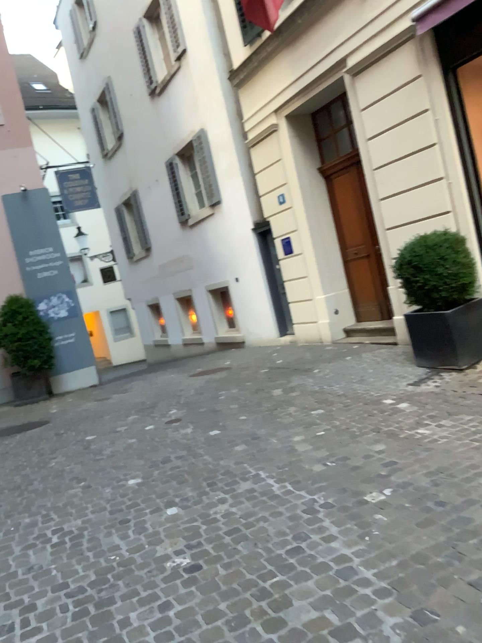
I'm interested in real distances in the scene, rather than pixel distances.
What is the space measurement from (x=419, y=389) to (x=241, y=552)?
2.93m

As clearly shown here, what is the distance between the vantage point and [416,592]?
6.86ft

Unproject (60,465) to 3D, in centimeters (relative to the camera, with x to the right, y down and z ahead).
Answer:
(-156, 130, 466)

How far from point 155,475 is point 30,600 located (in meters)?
1.47

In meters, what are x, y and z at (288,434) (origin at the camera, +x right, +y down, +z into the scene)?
(0.40, 0.98, 4.38)

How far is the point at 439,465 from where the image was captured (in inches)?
129

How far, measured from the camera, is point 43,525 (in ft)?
11.0

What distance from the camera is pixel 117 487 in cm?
379

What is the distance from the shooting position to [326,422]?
454 cm

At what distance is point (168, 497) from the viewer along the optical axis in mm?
3430

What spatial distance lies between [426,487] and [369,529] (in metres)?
0.56

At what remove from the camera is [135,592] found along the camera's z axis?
7.94 ft

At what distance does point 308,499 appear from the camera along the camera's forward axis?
10.0 ft

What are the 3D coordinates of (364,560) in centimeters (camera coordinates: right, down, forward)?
(55, 108, 236)

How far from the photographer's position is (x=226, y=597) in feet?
7.39
